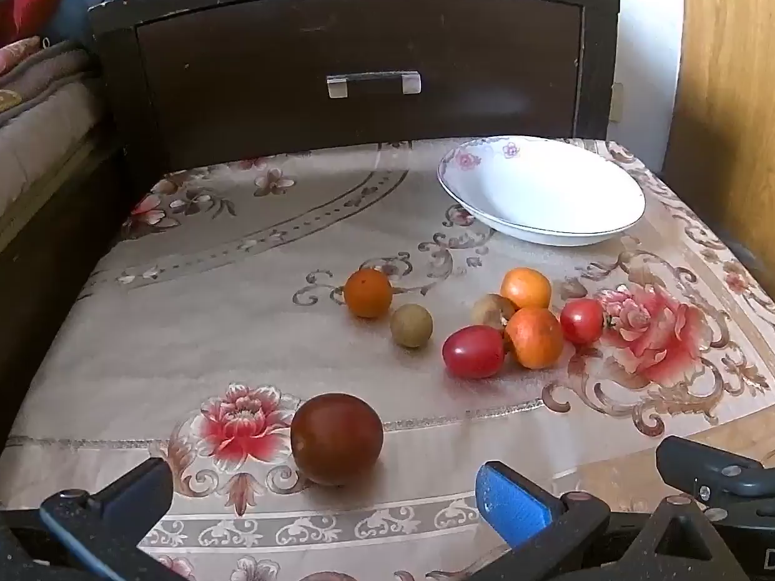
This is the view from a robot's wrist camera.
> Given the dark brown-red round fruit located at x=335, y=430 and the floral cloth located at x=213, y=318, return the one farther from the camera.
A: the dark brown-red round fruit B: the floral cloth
B
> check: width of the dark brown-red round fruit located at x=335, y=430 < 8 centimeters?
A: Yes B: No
A
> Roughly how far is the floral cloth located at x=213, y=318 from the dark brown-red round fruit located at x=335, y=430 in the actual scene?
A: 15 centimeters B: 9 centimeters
A
